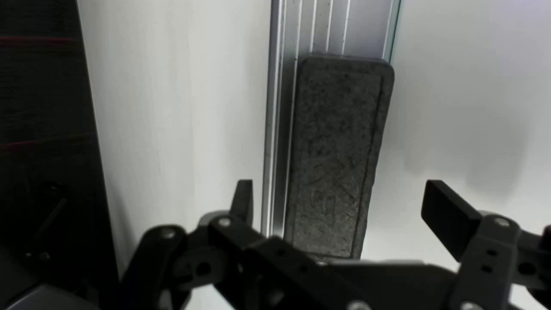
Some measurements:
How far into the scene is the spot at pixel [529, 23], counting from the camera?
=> Approximately 14.6 cm.
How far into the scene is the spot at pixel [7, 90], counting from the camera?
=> Approximately 88.3 cm.
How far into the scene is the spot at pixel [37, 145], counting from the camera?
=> Approximately 96.2 cm.
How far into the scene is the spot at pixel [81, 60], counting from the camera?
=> Approximately 96.6 cm.
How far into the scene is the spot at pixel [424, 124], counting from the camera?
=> Approximately 18.9 cm.
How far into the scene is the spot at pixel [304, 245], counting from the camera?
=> Approximately 19.2 cm.
